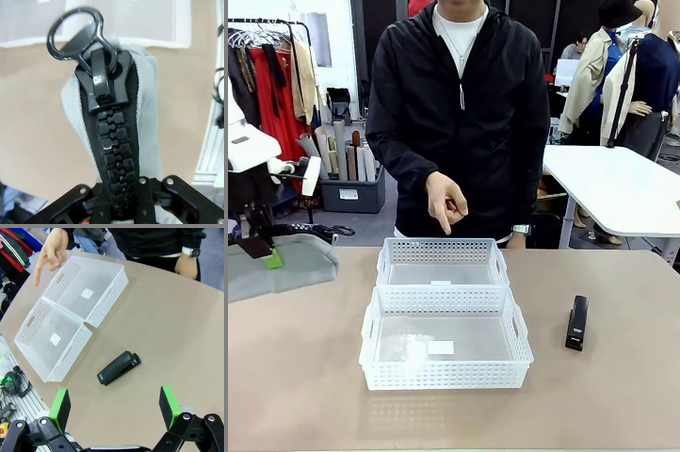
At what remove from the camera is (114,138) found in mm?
85

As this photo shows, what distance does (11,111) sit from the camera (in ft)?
1.307

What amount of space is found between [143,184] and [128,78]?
0.209 feet

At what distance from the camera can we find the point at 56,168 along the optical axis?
0.413m

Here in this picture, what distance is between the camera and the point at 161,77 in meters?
0.334

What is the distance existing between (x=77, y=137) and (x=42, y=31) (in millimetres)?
264

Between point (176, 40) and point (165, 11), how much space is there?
0.071 metres

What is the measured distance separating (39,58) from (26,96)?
0.101m

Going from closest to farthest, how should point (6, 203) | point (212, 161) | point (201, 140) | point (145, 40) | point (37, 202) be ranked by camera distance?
point (145, 40), point (201, 140), point (212, 161), point (6, 203), point (37, 202)

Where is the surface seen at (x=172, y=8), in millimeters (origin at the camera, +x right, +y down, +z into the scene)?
(130, -222, 299)

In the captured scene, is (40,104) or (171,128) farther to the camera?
(40,104)

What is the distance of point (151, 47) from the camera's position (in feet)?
1.064

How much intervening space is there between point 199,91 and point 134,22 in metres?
0.200

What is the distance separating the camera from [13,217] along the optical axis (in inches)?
50.21

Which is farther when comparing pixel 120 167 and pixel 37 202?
pixel 37 202

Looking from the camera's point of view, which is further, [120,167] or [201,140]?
[201,140]

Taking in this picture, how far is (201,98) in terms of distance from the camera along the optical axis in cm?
33.0

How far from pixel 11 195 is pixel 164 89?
1.634 m

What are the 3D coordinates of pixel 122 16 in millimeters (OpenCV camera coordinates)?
(24, -201, 316)

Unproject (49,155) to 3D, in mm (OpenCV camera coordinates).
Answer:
(-161, 113, 408)

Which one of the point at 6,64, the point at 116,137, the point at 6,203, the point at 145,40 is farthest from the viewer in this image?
the point at 6,203

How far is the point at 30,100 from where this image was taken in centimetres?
38.4

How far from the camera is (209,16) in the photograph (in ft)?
0.951
